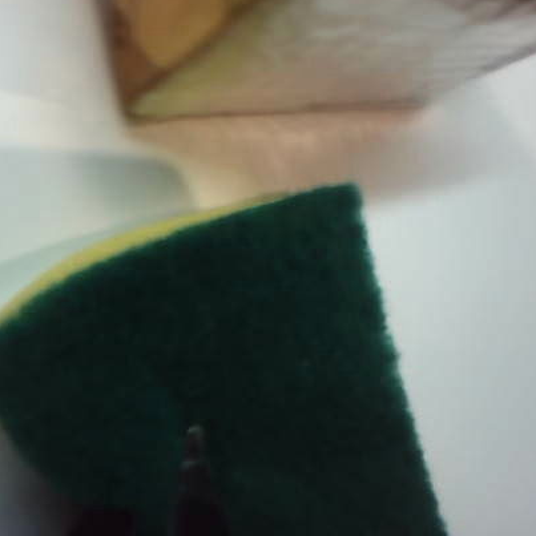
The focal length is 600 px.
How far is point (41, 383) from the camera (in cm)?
8.8
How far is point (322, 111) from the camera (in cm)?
14.4
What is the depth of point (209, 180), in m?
0.123
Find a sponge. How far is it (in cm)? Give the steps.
Position in the image: (232, 322)
Edge pixels: (20, 449), (395, 354)
Size in pixels = sqrt((395 - 20)^2 + (449 - 354)^2) = 387 px
Real size: about 6.3 cm
Distance from the camera = focal length * real size / size in pixels = 600 * 6.3 / 387 = 9.8 cm
